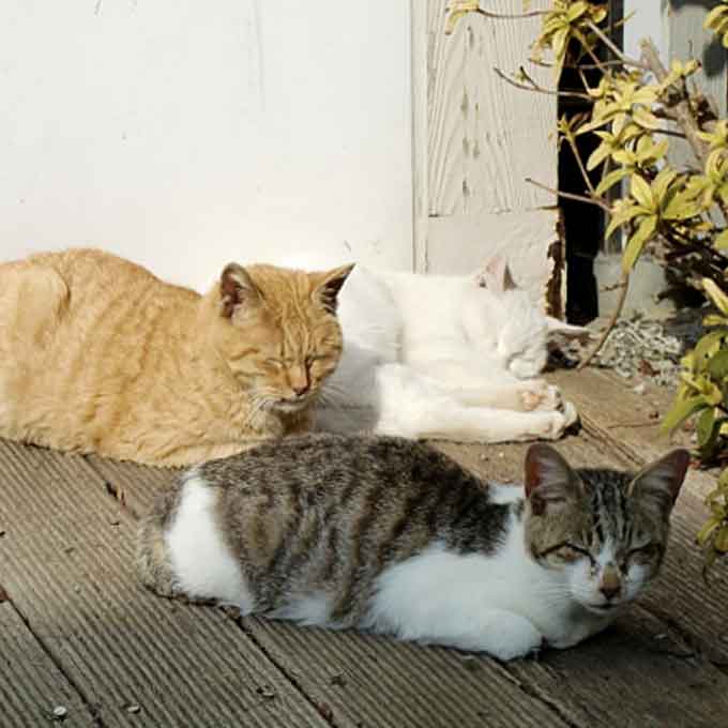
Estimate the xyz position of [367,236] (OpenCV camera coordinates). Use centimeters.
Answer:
(2, -52, 529)

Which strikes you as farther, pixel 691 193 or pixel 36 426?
pixel 36 426

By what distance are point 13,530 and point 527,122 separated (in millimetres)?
2685

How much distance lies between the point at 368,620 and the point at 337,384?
1.52 metres

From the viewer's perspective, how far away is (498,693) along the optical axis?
10.3ft

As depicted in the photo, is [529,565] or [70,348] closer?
[529,565]

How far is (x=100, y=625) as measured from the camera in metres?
3.39

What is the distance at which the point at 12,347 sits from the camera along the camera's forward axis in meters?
4.48

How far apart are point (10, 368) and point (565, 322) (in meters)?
2.51

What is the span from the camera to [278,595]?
3.39 meters

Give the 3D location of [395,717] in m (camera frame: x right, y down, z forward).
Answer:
(0.07, 0.82, 3.05)

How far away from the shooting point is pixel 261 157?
5.04 meters

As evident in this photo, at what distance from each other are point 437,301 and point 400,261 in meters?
0.28

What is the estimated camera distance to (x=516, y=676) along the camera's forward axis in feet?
10.5

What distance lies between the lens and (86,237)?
4898mm

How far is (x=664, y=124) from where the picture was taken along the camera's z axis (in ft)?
17.8

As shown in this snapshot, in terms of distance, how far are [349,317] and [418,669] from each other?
1.96 meters

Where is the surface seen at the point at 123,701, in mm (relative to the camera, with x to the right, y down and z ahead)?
(-565, 795, 3078)

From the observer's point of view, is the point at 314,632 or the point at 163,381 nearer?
the point at 314,632

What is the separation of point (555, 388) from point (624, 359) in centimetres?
64

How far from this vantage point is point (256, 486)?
3428 millimetres
